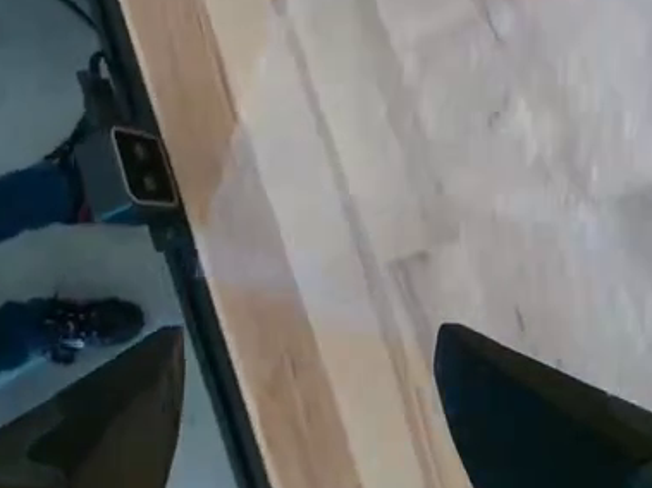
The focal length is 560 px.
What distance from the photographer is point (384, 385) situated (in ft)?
0.951

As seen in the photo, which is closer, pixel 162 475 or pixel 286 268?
pixel 162 475

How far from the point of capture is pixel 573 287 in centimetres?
27.0

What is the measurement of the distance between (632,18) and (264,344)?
9.17 inches

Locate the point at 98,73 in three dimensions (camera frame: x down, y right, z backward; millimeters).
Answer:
(-96, -128, -304)

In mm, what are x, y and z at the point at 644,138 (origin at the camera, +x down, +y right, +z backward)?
(-46, 139, -264)

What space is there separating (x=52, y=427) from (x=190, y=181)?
10.47 inches

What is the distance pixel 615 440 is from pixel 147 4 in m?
0.334

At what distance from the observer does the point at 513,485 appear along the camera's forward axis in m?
0.082

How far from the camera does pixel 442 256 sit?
0.930ft

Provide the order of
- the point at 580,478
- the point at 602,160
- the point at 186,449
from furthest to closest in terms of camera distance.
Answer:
the point at 186,449, the point at 602,160, the point at 580,478

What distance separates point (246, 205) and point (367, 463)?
0.151 m

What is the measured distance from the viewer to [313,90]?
299mm

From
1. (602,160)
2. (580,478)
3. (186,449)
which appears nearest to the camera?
(580,478)

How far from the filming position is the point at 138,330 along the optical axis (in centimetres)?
115.1

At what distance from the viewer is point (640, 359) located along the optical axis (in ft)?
0.864

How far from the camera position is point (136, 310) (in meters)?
1.152

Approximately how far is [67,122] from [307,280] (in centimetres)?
108.2

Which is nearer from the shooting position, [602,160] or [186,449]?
[602,160]

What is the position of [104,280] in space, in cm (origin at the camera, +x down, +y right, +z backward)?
(8.0, -48.2, -116.8)

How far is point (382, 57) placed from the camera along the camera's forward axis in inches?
11.46

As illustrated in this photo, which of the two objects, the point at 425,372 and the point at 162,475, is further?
the point at 425,372

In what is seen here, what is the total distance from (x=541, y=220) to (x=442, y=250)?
46 millimetres
